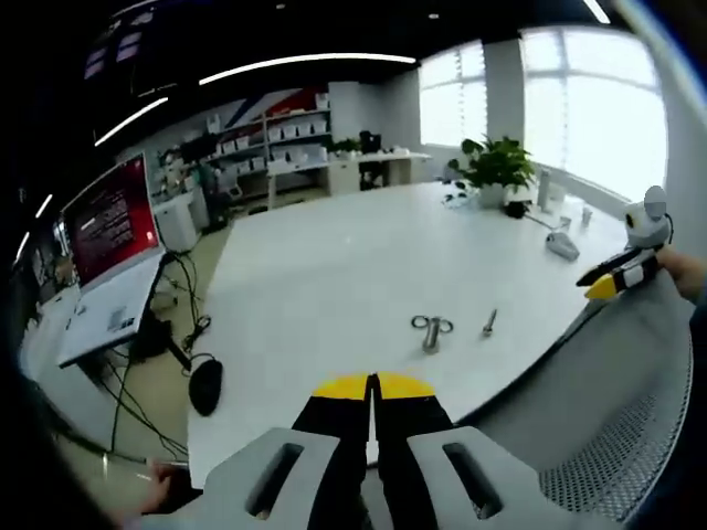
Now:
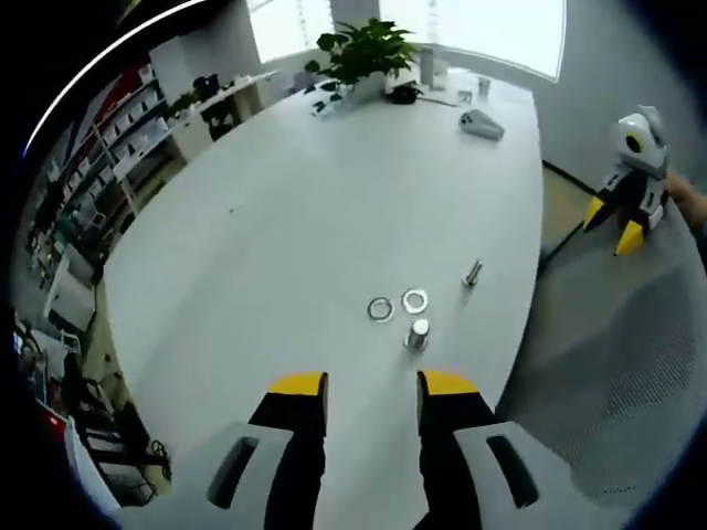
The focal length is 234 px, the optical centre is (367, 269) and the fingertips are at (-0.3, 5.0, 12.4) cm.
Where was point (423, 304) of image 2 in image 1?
[451, 328]
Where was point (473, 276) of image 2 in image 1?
[490, 323]
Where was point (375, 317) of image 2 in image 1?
[415, 325]
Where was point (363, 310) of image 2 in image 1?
[408, 319]
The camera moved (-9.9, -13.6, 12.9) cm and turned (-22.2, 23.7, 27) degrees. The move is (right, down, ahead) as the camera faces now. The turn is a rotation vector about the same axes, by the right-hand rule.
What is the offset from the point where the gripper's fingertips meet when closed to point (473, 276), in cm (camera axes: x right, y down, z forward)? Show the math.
Match in image 1: (490, 323)
Lens distortion: too large to triangulate
Estimated depth ~ 28.7 cm
Right of the camera ~ 14.0 cm
Down from the camera ~ 1.0 cm
Offset = (right, down, depth) - fingertips = (14.0, 1.0, 28.7) - (-0.3, 5.0, 12.4) = (14.3, -4.0, 16.3) cm
Would closing now pinch that exact spot? no
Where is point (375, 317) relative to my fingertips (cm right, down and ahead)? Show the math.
Match in image 1: (415, 325)
Lens distortion: small
Without the rotation = (415, 325) rotated by (22.2, -23.7, -27) degrees = (318, 230)
Parallax in y = 230 - 317 = -87 px
Pixels from centre = 230 - 269 = -39 px
Depth = (focal length * move down - pixels from centre * move ahead) / parallax = (234 * (-13.6) - (-39) * 12.9) / (-87) = (-3182.4 - (-503.1)) / (-87) = -2679.3 / (-87) = 30.8 cm
Right of the camera = (x - centre x) * depth / focal length = (375 - 367) * 30.8 / 234 = 1.1 cm
Down from the camera = (y - centre y) * depth / focal length = (317 - 269) * 30.8 / 234 = 6.3 cm
Offset = (right, down, depth) - fingertips = (1.1, 6.3, 30.8) - (-0.3, 5.0, 12.4) = (1.4, 1.3, 18.4) cm
Would closing now pinch that exact spot? no
